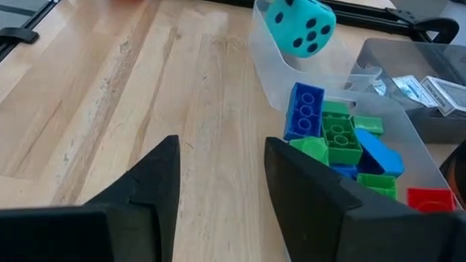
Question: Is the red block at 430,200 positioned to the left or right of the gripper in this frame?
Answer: right

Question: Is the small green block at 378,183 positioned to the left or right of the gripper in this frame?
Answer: right

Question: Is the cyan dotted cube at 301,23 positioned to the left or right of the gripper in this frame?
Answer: right

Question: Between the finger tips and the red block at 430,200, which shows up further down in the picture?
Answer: the red block at 430,200

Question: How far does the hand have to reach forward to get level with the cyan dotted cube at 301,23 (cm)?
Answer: around 34.4 cm

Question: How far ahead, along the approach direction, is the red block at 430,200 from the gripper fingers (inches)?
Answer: around 4.3 in

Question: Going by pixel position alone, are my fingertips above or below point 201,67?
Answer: below

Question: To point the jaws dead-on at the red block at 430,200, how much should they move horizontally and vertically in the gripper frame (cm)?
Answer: right 18.6 cm and down 11.2 cm

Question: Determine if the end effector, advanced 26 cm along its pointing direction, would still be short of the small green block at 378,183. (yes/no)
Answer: no

